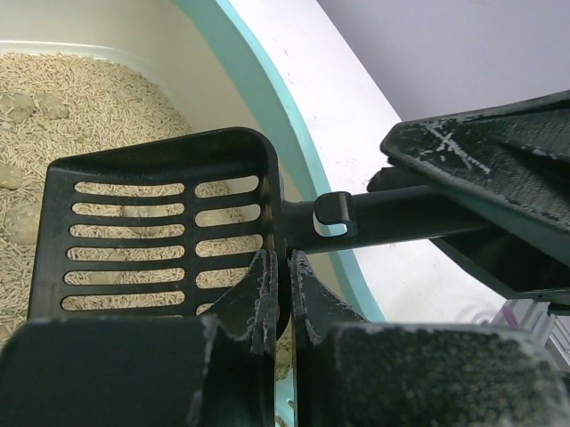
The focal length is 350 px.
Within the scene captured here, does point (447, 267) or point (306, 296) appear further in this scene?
point (447, 267)

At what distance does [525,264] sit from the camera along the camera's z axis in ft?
0.494

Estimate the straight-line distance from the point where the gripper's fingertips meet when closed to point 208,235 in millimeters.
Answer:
45

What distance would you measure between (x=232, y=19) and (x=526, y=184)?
0.264 m

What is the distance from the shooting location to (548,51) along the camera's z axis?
1.558 feet

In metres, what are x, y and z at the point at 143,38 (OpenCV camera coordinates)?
(-0.153, -0.193, 0.373)

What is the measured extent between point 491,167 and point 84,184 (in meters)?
0.181

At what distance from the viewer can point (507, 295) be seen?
15.6 centimetres

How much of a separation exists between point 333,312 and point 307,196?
6.81 inches

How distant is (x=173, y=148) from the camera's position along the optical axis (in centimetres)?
16.6

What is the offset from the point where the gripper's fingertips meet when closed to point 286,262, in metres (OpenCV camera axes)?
(0.000, 0.001, -0.007)

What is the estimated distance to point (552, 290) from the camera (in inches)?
5.27

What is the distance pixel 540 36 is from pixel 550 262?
19.24 inches

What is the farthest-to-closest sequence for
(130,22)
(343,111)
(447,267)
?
(343,111), (447,267), (130,22)

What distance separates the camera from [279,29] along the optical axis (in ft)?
1.817

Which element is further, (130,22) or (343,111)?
(343,111)

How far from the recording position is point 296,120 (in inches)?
9.65

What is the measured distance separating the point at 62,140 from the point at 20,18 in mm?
123

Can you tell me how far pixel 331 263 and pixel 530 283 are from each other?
0.138 m

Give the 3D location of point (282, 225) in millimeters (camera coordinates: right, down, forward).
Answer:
(-1, 4, 146)

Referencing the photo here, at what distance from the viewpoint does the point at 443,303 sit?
1.504 ft

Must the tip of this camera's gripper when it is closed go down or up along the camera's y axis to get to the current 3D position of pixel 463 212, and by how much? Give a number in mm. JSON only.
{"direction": "up", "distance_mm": 20}

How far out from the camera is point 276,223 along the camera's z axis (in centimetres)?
14.6

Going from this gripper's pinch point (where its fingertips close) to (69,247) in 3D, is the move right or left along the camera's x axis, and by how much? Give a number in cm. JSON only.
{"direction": "left", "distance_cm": 10.1}

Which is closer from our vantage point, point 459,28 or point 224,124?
point 224,124

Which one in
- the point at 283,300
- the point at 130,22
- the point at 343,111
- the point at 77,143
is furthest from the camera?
the point at 343,111

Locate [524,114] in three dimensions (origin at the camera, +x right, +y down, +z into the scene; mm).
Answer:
(80, -34, 115)
